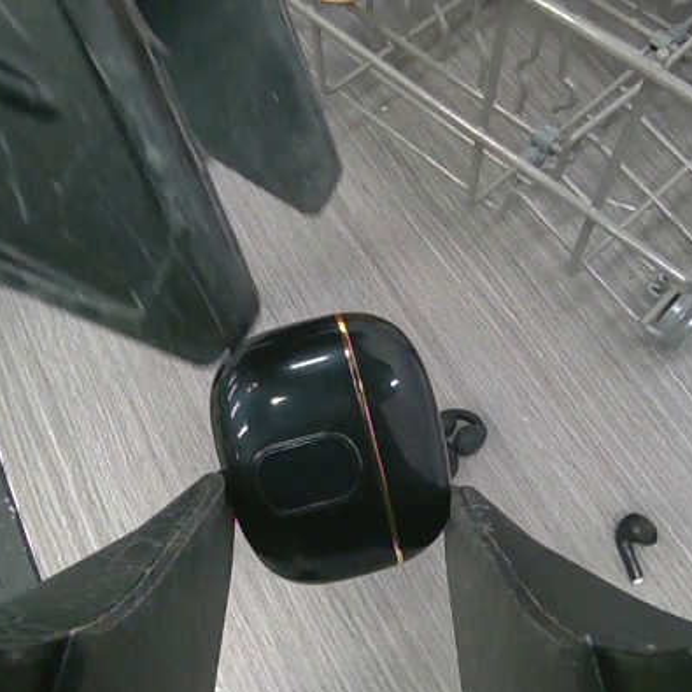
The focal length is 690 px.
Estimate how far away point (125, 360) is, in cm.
37.2
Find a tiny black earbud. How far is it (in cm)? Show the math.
Position in the image: (635, 529)
Edges: (624, 566), (643, 515)
Apparent size = √((643 − 624)² + (566 − 515)²) = 54 px
Real size ≈ 2.5 cm
Depth = focal length × real size ÷ apparent size = 690 × 2.5 ÷ 54 = 31.9 cm
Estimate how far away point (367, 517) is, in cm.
13.2
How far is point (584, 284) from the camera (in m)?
0.373
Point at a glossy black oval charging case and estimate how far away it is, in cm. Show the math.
Position in the image: (326, 430)
Edges: (301, 324), (363, 573)
Apparent size = √((363 − 301)² + (573 − 324)²) = 257 px
Real size ≈ 5.1 cm
Depth = focal length × real size ÷ apparent size = 690 × 5.1 ÷ 257 = 13.7 cm
